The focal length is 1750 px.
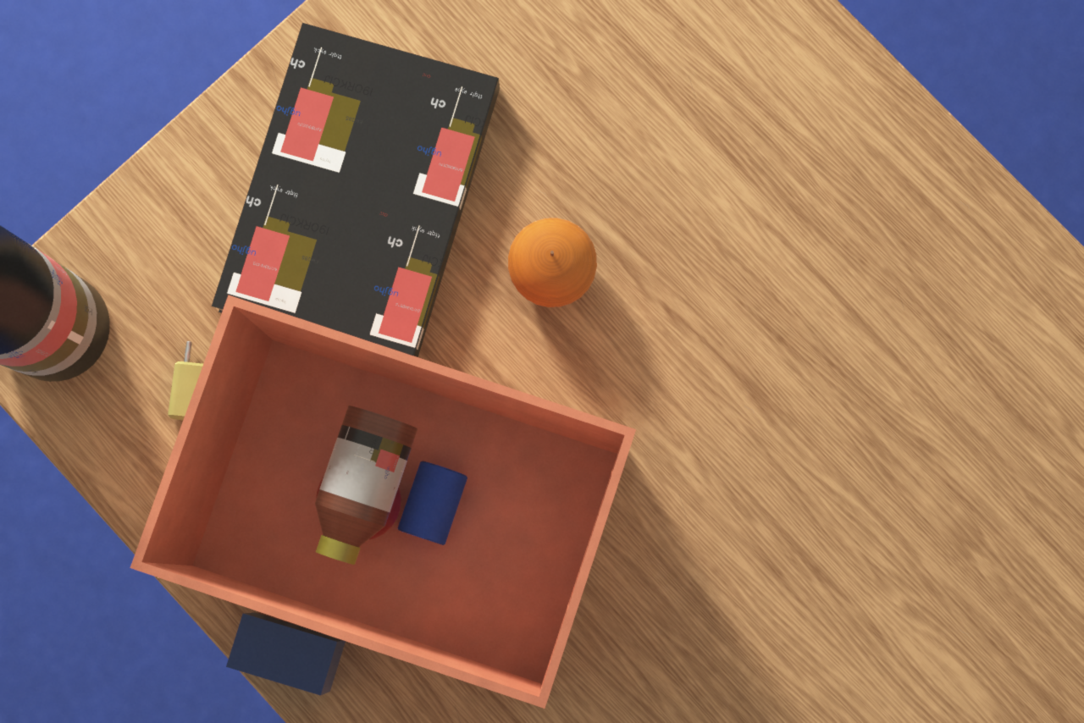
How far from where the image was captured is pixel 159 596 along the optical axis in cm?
216.4

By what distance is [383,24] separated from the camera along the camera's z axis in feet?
4.685

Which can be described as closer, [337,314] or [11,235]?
[11,235]

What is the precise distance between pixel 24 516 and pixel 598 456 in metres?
1.063

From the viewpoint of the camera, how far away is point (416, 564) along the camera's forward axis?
1.368 m

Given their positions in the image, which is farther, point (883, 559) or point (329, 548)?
point (883, 559)

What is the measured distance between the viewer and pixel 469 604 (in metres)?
1.363

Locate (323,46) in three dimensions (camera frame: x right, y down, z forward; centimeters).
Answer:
(-17.4, -25.0, 139.6)

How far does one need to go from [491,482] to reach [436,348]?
0.115 meters

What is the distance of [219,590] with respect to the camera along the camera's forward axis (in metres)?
1.201

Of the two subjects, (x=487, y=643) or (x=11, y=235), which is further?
(x=487, y=643)

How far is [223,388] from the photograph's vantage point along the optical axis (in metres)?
1.276

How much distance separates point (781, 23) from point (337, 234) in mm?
398

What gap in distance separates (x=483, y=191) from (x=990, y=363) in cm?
42.5

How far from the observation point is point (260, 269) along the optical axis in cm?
137.3

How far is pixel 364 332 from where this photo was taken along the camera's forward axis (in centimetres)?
136.5

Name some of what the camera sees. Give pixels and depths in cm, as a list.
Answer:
- book (359,188): 138.0 cm
- block (285,653): 131.0 cm

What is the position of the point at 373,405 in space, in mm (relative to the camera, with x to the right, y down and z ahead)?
(-133, 35, 1384)
